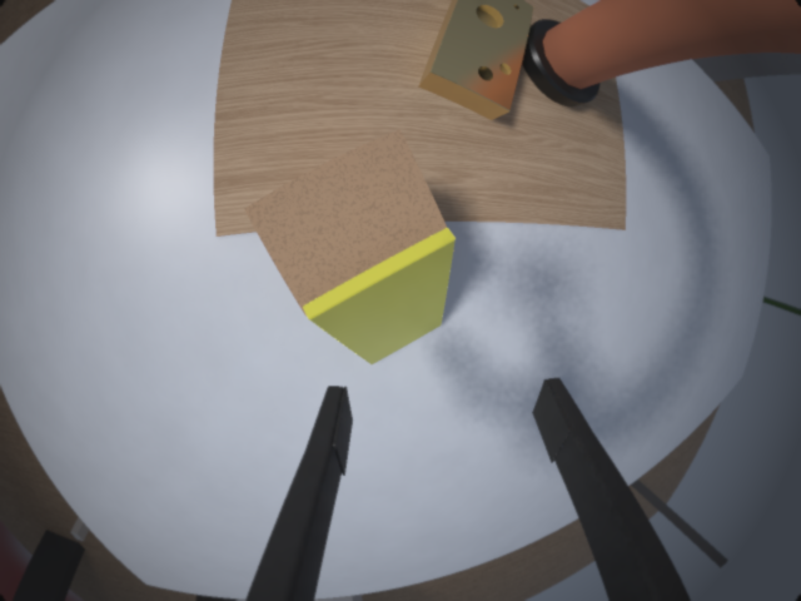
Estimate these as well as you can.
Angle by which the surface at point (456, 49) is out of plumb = 90°
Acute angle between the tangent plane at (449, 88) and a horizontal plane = 89°
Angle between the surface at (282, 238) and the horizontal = 0°
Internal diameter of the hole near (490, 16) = 2.4 centimeters
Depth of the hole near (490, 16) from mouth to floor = 0.9 centimeters
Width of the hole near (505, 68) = 1.0 centimeters
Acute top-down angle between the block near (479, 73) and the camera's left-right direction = 72°
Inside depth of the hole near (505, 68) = 0.5 centimeters
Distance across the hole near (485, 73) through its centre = 1.2 centimeters
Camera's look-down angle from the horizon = 70°
